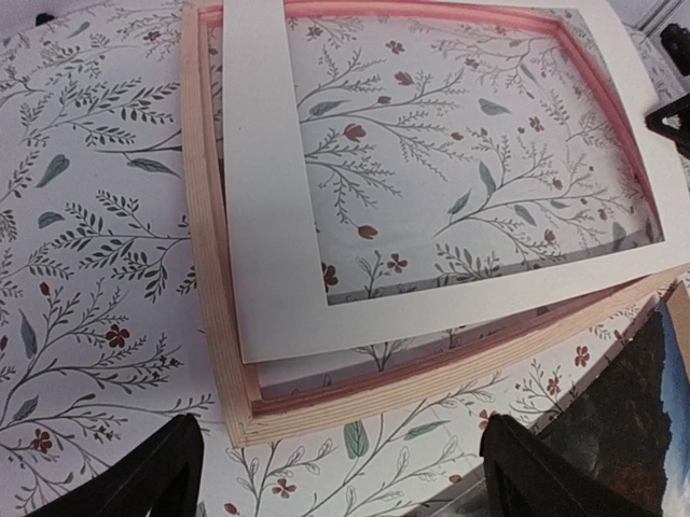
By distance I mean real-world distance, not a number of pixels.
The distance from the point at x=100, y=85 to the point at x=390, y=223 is 25.2 cm.
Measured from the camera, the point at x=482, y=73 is 29.2 cm away.
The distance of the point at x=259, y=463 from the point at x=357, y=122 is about 22.8 cm.
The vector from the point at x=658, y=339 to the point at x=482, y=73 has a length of 28.8 cm.
